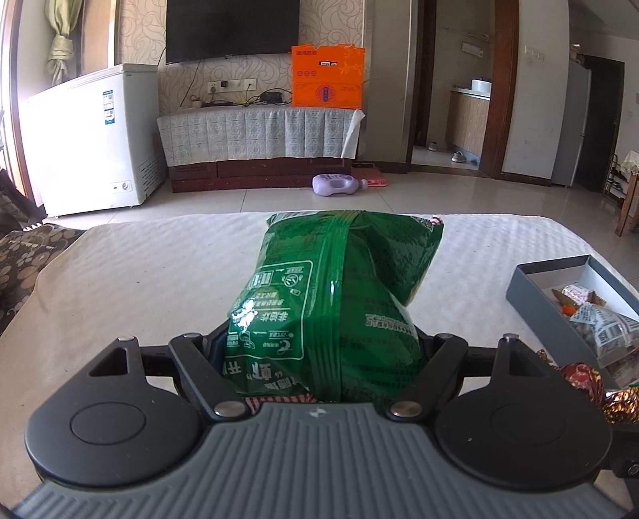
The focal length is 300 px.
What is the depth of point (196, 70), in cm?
171.5
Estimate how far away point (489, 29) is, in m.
2.61
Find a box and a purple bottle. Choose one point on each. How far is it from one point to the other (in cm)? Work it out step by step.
Box: pixel (531, 288), depth ≈ 24.2 cm
Purple bottle: pixel (338, 186), depth ≈ 173.2 cm
Difference in the image plane ≈ 42.9 cm
Depth difference = 173.2 - 24.2 = 149.0 cm
Total distance = √(difference in the image plane² + depth difference²) = √(42.9² + 149.0²) = 155.1 cm
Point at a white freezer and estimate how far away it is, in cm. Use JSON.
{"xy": [96, 140], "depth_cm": 127.6}
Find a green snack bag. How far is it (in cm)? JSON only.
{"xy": [340, 288], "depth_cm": 9.7}
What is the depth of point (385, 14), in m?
1.62
